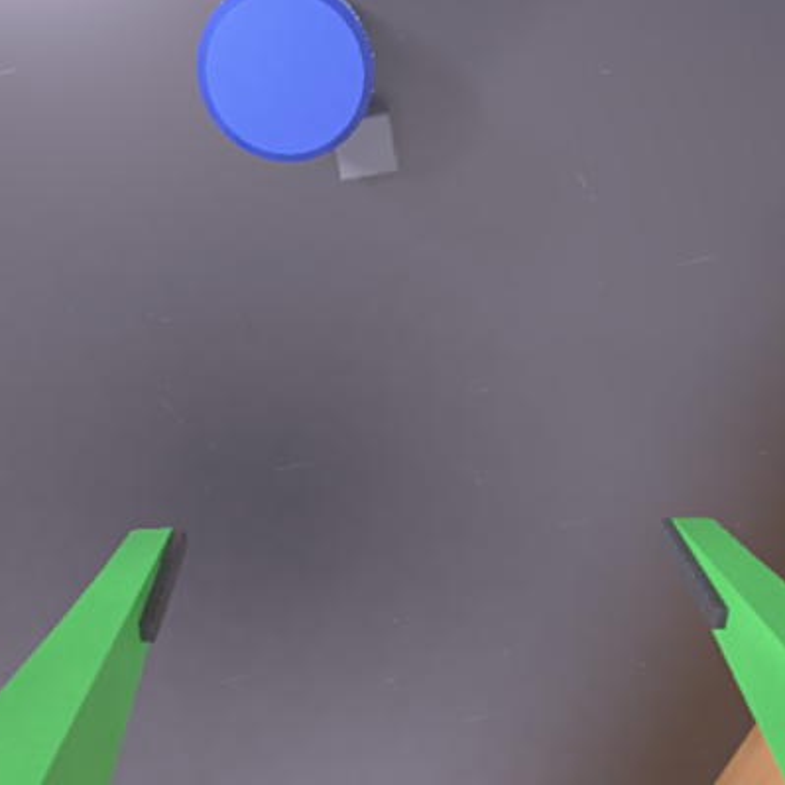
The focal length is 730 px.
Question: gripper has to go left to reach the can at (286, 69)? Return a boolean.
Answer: True

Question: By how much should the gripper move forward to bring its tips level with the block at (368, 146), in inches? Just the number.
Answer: 10.7

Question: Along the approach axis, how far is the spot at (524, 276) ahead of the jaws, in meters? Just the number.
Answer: 0.308

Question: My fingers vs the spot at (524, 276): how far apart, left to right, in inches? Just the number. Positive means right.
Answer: 3.4

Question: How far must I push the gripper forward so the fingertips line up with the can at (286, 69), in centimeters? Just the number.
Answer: 17.6

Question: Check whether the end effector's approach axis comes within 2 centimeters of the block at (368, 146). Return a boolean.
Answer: False

